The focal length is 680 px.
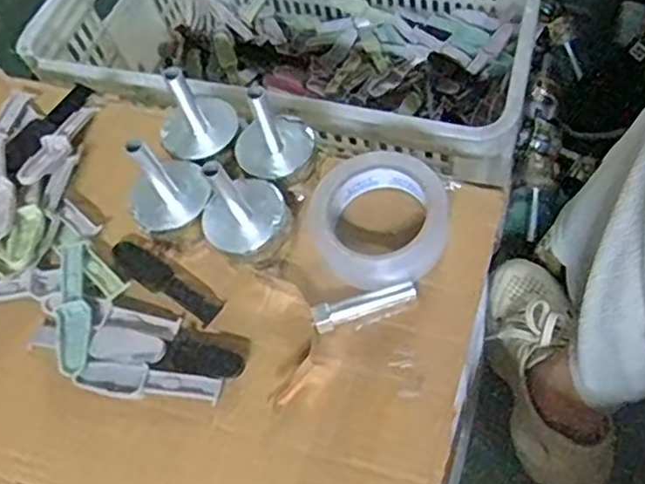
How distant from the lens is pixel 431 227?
517 mm

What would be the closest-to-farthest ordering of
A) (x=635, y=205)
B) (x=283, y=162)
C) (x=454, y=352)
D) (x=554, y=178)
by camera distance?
1. (x=635, y=205)
2. (x=454, y=352)
3. (x=283, y=162)
4. (x=554, y=178)

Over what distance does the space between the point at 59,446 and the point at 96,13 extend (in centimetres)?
53.6

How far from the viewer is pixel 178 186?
55.5 cm

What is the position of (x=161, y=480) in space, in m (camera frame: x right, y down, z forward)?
(-0.103, 0.156, 0.487)

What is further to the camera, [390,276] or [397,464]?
[390,276]

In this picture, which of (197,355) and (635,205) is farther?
(197,355)

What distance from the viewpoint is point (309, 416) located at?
48.3 cm

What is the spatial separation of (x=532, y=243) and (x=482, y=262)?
1.089 ft

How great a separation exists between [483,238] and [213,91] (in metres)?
0.316

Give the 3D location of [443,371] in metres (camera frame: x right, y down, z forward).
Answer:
(0.088, 0.092, 0.484)

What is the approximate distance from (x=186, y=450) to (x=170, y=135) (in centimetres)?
24.2

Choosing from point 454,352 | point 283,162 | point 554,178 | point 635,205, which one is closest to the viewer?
point 635,205

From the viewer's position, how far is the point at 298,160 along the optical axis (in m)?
0.550

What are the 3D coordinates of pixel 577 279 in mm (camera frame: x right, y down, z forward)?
(231, 34, 589)

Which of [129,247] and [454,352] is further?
[129,247]

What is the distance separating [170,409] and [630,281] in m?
0.334

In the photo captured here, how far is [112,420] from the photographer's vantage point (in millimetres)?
512

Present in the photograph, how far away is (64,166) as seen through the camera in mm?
606

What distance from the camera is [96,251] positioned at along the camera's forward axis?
57.1 cm

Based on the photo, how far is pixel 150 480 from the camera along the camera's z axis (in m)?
0.489

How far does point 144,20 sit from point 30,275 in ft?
1.571

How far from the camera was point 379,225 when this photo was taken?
549 millimetres
